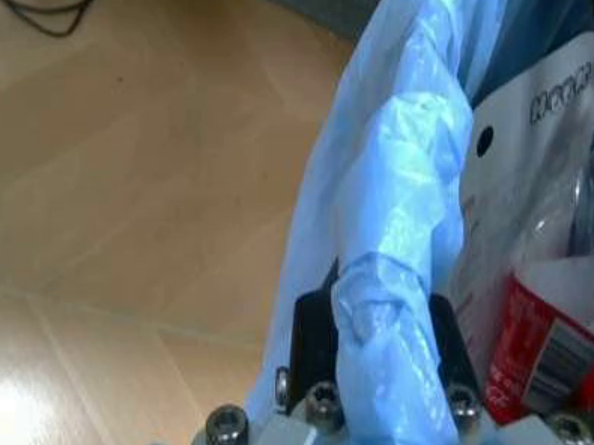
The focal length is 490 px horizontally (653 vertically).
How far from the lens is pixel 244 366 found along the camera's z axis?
2.971 ft

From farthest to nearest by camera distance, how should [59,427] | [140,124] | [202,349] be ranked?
[140,124]
[202,349]
[59,427]

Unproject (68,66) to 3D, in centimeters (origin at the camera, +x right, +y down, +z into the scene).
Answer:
(-43.8, -22.3, 100.0)

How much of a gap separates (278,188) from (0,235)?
50.4cm

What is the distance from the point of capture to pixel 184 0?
111.6cm

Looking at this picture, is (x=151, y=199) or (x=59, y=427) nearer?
(x=59, y=427)

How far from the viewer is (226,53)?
1.104m

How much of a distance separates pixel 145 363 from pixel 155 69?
455mm

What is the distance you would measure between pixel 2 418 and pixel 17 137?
14.88 inches

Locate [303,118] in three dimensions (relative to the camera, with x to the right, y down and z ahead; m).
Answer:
(0.018, -0.170, 1.106)

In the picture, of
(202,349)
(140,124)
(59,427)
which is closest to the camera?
(59,427)

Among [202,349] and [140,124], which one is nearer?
[202,349]

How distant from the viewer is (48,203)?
90.9cm

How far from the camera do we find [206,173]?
1006 millimetres

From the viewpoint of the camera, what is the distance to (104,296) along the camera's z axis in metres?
0.883

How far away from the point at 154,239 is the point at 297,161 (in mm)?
314

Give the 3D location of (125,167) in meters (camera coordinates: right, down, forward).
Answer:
(-0.322, -0.076, 0.966)

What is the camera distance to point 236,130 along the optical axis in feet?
3.457

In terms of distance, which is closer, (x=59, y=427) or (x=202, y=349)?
(x=59, y=427)

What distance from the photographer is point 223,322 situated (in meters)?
0.922

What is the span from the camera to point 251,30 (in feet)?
3.742

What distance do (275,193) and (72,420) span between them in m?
0.489

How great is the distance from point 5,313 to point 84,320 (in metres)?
0.122
